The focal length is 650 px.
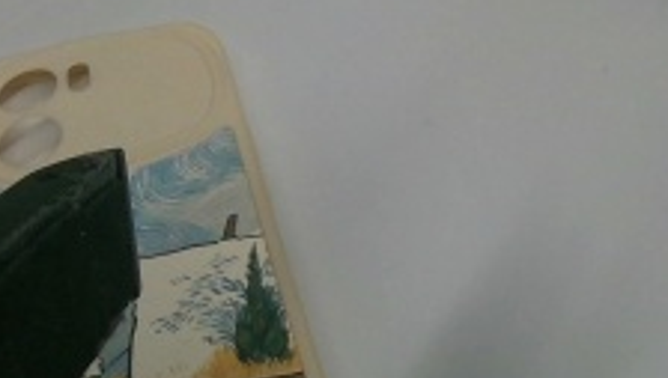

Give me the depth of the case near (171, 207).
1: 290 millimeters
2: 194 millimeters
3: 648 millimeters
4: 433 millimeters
2
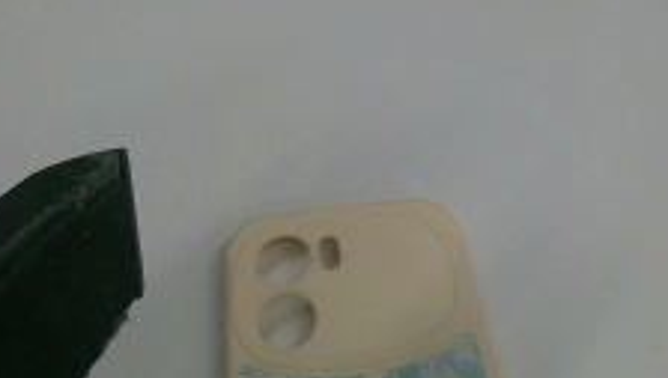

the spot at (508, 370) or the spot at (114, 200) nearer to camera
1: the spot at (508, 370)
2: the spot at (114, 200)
2
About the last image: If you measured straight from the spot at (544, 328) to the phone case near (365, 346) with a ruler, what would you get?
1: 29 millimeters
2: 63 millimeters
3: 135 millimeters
2
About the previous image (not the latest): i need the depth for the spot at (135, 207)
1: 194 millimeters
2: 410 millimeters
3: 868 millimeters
1
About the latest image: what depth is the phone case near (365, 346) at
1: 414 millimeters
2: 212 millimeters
2
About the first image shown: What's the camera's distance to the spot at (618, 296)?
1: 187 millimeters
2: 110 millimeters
1
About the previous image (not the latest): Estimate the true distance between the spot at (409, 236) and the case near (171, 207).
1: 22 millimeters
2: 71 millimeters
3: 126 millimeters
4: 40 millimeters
2
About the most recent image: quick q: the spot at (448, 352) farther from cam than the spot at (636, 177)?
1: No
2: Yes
1
